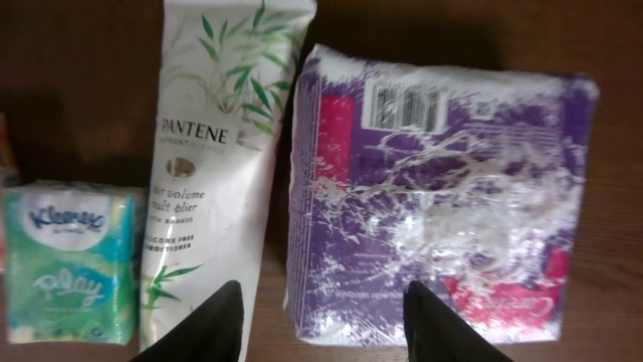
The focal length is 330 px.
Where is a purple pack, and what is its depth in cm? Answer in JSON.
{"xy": [440, 149], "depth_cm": 12.7}
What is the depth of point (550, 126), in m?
0.133
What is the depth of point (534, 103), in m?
0.133
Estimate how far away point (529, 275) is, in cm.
14.1
